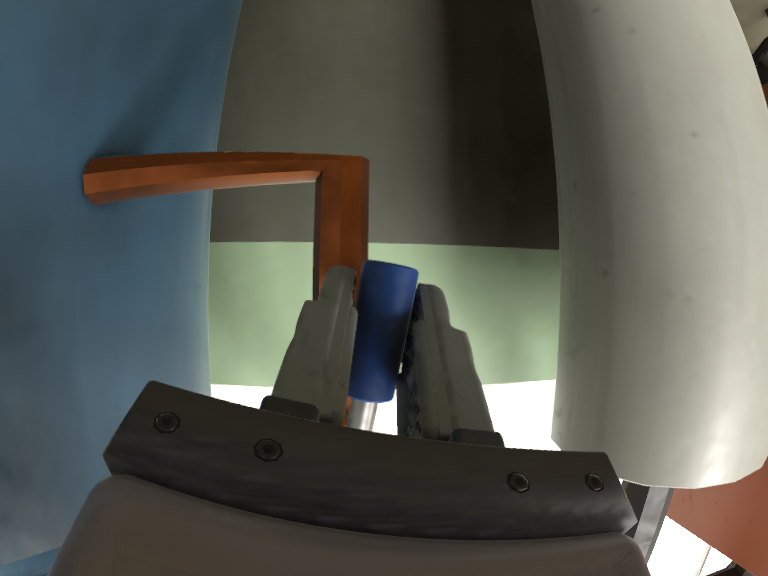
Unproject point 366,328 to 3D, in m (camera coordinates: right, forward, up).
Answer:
(-0.006, 0.127, -0.013)

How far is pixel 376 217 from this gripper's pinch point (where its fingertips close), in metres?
0.632

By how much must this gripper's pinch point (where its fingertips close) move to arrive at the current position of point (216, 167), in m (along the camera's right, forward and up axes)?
(-0.077, 0.014, 0.064)

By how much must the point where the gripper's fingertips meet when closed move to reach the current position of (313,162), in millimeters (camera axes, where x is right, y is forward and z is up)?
(-30, 17, 64)

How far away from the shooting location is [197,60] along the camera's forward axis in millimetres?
250

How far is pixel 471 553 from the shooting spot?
0.047 metres

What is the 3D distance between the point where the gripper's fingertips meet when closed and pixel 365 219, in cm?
4.9

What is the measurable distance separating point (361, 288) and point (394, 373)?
1.22 inches

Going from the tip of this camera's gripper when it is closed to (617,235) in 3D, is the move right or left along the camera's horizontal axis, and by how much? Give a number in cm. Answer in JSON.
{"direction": "right", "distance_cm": 22.9}

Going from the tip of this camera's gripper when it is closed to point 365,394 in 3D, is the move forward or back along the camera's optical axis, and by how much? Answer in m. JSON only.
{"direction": "back", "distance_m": 0.027}

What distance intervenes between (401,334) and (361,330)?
0.53 inches

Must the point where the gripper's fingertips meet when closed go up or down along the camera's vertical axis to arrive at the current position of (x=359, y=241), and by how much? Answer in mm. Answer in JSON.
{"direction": "up", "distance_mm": 28}

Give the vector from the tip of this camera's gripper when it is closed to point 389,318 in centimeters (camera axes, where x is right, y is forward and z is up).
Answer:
(0.4, -2.6, -0.3)

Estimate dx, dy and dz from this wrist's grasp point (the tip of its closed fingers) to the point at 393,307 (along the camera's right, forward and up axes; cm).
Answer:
(0.5, -2.6, 0.1)

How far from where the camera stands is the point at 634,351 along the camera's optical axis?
316mm

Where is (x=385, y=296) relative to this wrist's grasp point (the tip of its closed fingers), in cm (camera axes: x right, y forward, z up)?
(0.2, -2.7, 0.4)

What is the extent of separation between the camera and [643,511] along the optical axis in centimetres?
37.4

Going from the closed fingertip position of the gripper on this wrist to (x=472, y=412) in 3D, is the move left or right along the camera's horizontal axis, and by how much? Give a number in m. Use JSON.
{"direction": "right", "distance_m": 0.023}

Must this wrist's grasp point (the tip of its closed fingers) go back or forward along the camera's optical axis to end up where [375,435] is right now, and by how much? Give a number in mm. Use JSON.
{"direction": "back", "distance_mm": 88}

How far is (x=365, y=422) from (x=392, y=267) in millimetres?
55
